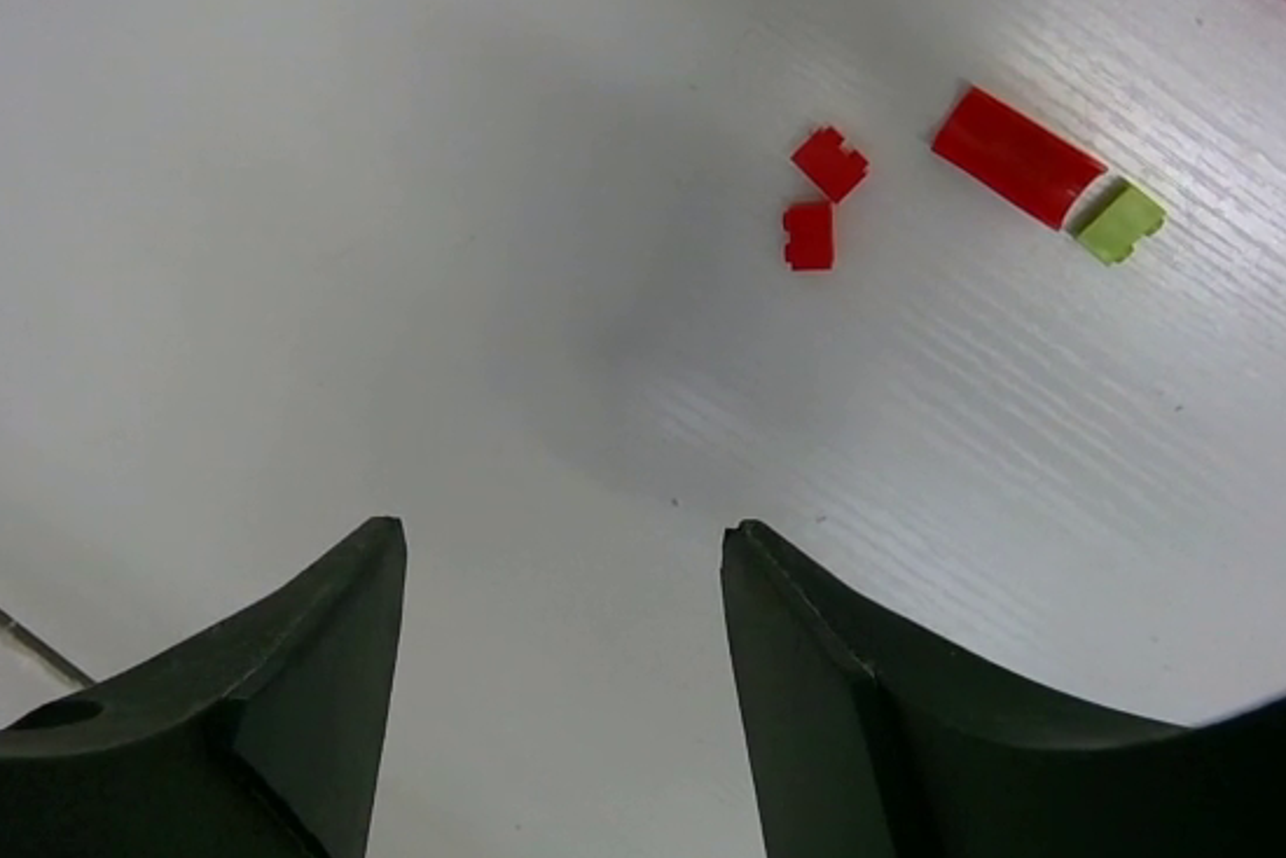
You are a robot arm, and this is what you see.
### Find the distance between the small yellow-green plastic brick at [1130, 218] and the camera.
7.9 inches

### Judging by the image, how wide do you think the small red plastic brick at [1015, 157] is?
0.6 inches

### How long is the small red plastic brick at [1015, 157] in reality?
1.3 inches

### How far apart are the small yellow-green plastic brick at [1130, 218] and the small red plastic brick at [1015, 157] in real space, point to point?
1.1 inches

